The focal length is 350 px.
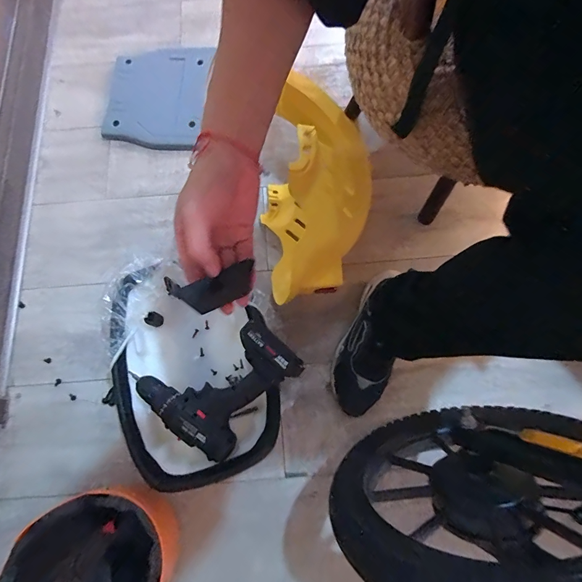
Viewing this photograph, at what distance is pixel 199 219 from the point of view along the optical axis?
30.3 cm

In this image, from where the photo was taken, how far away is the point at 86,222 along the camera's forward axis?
783 mm

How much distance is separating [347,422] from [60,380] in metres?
0.558

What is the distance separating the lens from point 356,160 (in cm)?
66.2

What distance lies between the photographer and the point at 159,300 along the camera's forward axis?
2.022 feet

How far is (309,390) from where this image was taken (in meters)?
0.667

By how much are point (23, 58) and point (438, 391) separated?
4.076ft

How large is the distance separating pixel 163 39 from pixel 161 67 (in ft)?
0.406

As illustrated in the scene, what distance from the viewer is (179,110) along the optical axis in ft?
2.743

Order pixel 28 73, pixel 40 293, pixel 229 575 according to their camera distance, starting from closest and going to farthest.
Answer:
pixel 229 575
pixel 40 293
pixel 28 73

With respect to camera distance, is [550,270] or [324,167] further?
[324,167]

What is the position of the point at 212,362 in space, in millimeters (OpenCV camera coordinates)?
(-137, 125, 614)

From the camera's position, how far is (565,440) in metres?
0.351

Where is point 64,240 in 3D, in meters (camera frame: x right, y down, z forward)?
(-0.495, -0.111, 0.766)

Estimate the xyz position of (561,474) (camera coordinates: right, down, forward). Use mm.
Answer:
(276, 187, 357)

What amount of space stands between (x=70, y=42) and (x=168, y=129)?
410 mm

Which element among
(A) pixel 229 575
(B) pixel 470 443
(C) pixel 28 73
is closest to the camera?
(B) pixel 470 443

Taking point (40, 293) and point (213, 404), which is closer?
point (213, 404)

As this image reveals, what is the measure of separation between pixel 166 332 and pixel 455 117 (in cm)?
55.5

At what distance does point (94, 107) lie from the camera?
87.6 cm

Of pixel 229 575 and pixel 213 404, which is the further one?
pixel 229 575

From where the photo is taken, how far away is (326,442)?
2.104ft

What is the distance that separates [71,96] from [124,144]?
0.225 metres
